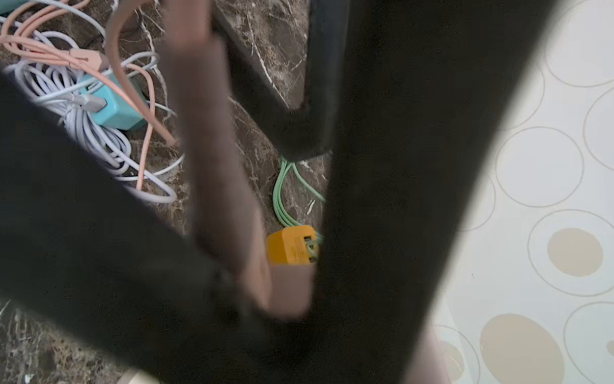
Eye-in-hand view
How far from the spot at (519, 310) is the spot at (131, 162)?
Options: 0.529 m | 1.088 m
0.529 m
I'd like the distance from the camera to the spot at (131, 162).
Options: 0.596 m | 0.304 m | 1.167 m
0.304 m
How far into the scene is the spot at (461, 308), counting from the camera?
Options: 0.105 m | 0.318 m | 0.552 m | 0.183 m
0.552 m
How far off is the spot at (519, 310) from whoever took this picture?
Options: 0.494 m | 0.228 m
0.494 m
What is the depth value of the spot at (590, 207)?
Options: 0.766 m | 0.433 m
0.433 m
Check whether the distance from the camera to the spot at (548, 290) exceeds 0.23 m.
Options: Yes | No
Yes
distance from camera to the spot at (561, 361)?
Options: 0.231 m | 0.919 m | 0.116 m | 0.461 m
0.461 m
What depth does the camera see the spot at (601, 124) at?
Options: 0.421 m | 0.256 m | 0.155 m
0.421 m
